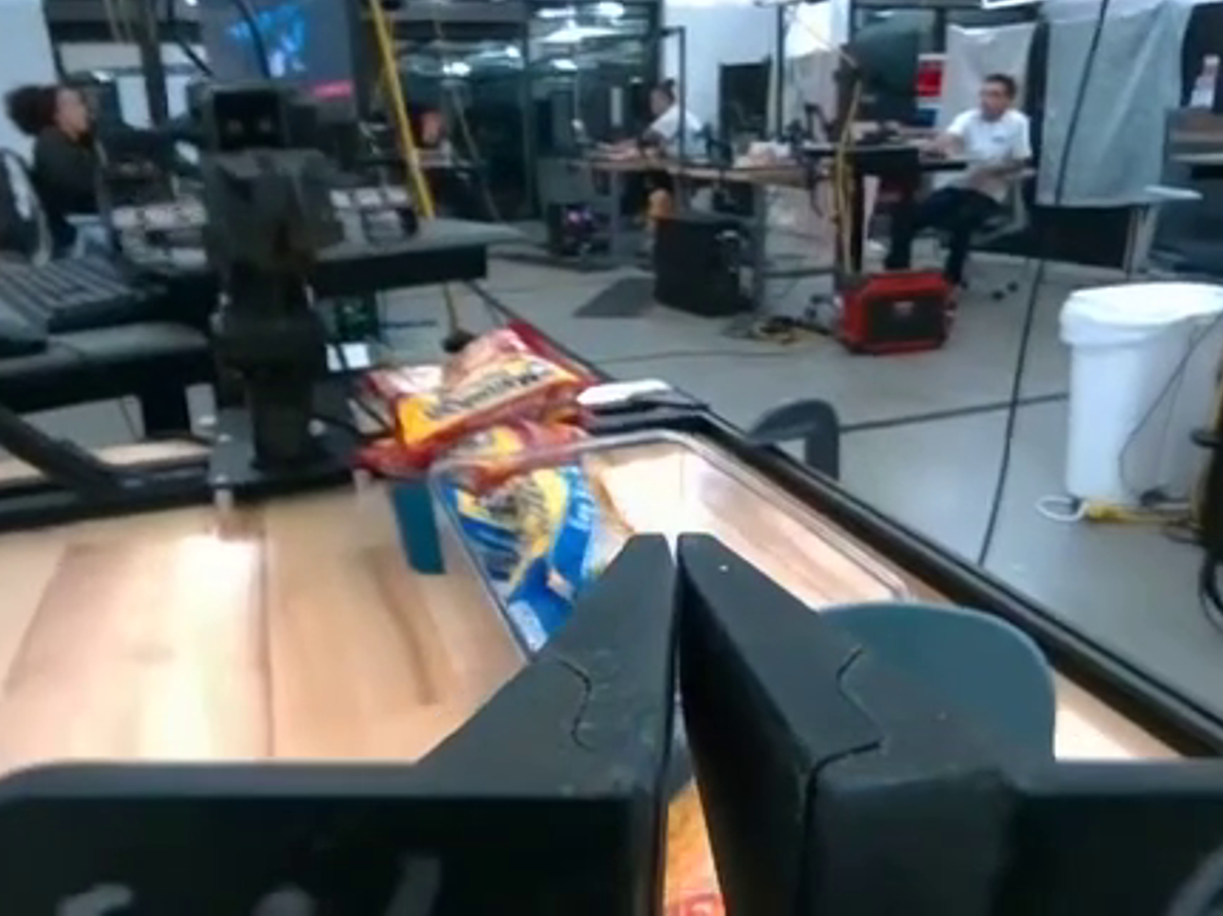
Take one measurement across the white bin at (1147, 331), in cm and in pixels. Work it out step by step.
Actual size ≈ 58.8 cm
Edges: (1151, 283), (1151, 490)
Apparent size = 490 - 283 = 207 px
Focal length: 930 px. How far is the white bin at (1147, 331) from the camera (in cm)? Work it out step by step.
Depth = focal length * actual size / apparent size = 930 * 58.8 / 207 = 264.2 cm
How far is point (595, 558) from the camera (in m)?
0.44
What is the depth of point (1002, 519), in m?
2.55
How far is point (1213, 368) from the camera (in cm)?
245.8
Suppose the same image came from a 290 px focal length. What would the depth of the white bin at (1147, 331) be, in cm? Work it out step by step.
Depth = focal length * actual size / apparent size = 290 * 58.8 / 207 = 82.4 cm
